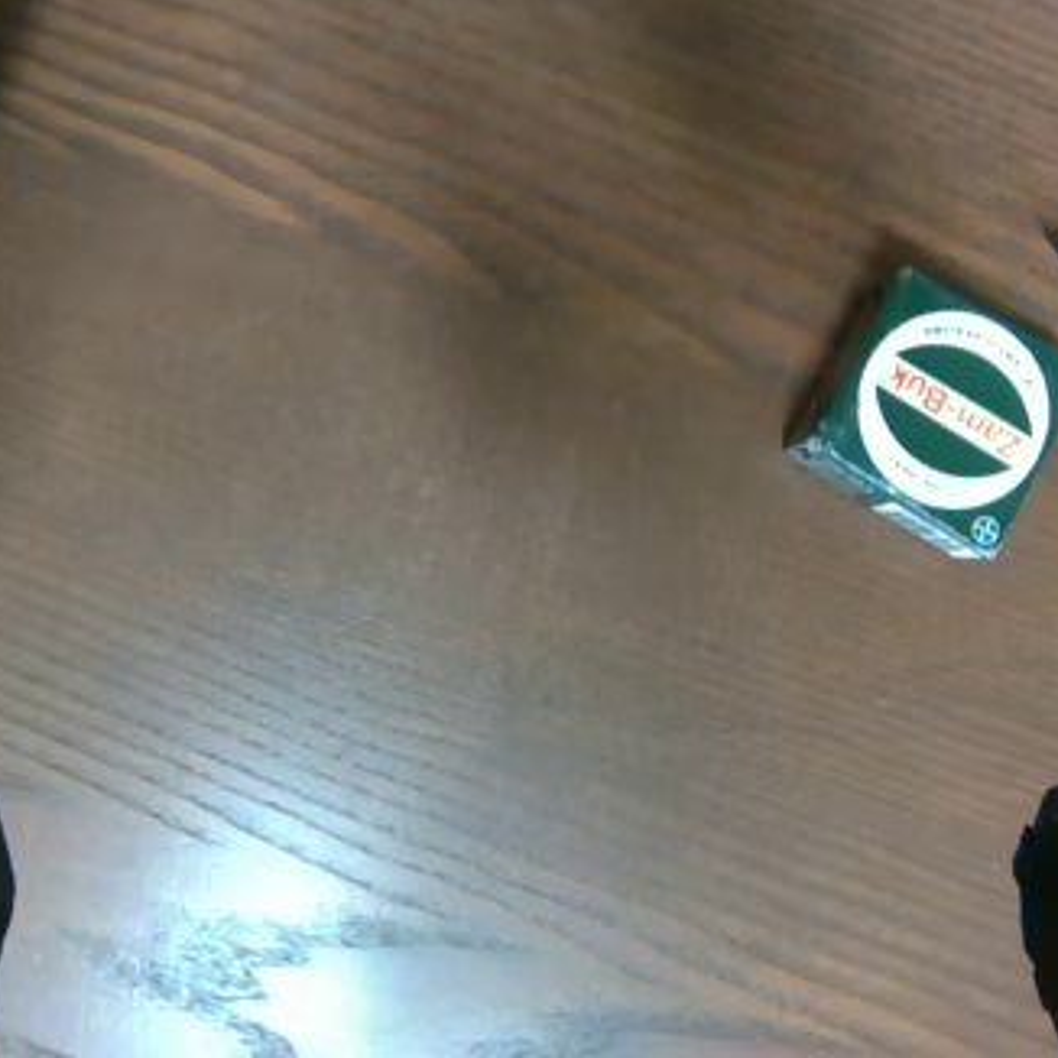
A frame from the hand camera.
If the camera were level and pointing due south, would the teal packet seen at (926, 436) be toward the east or west? Answer: west
In a per-half count of items, which half's total, right or left, does the teal packet seen at (926, 436) add to? Answer: right
